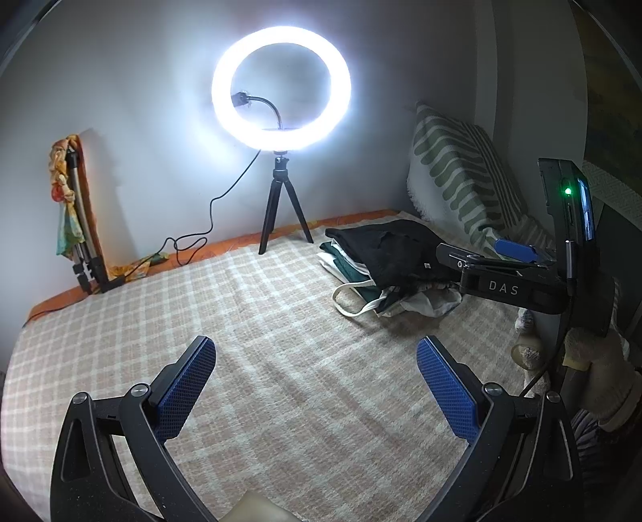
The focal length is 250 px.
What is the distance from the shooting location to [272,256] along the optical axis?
1.601 feet

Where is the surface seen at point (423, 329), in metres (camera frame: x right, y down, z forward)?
(0.156, 0.090, 0.328)

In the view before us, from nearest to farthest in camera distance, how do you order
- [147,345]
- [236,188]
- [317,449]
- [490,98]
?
[317,449]
[147,345]
[236,188]
[490,98]

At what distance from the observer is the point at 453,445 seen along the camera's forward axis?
0.181 metres

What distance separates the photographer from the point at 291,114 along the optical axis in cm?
44.4

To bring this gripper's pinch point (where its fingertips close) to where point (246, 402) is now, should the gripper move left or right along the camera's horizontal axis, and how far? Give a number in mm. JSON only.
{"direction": "left", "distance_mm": 78}

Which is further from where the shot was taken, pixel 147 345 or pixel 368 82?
pixel 368 82

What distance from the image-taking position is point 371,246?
37.9 centimetres

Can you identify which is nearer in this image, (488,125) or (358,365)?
(358,365)

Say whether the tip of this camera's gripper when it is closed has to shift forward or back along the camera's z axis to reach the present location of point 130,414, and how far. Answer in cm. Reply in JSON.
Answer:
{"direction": "back", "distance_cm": 8.3}

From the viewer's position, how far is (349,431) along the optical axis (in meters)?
0.213

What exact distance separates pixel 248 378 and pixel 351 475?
16.1 centimetres

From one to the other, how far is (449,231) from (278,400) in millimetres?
667

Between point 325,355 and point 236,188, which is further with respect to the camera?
point 236,188

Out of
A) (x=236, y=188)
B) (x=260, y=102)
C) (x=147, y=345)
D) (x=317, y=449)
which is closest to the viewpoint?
(x=317, y=449)

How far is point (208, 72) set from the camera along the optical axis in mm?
334

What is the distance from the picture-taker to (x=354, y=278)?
367mm

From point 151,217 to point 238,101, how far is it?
0.992ft

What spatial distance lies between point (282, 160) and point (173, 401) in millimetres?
477

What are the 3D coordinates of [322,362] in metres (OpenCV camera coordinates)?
(0.006, 0.118, 0.288)

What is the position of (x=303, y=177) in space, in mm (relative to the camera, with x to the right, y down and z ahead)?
(-33, -221, 576)

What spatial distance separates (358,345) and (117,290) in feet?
1.566

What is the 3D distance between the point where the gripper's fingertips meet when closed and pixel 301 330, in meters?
0.210

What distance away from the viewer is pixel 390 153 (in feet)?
2.235

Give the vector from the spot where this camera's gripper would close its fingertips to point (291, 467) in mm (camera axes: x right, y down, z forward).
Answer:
(-24, 158, 46)

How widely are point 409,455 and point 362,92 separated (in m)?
0.738

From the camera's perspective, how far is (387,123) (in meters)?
0.615
